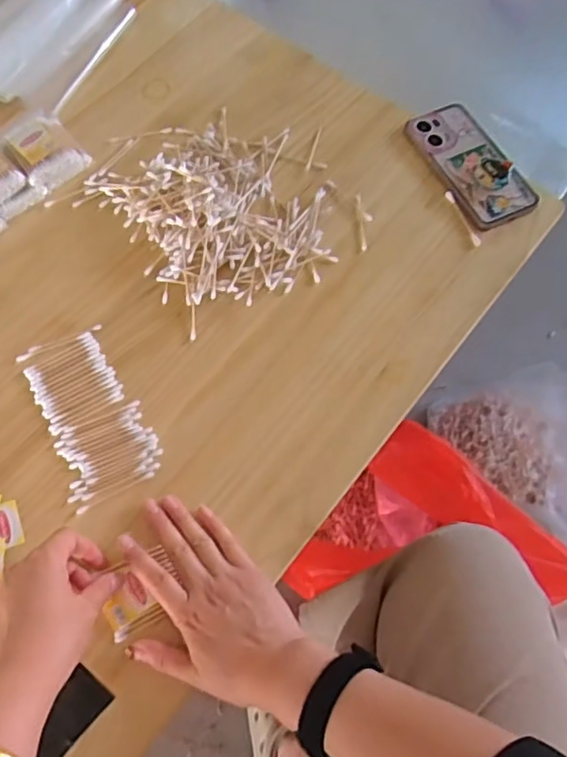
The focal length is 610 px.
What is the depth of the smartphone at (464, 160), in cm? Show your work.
Edge pixels: (432, 110), (511, 221)
Actual size across the view: about 14.7 cm
Apparent size = sqrt((511 - 432)^2 + (221 - 110)^2) = 136 px
Depth = focal length * actual size / apparent size = 610 * 14.7 / 136 = 65.9 cm
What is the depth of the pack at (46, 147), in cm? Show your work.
Edge pixels: (22, 116), (68, 181)
Actual size across the view: about 8.4 cm
Apparent size = sqrt((68 - 22)^2 + (181 - 116)^2) = 80 px
Depth = focal length * actual size / apparent size = 610 * 8.4 / 80 = 64.0 cm
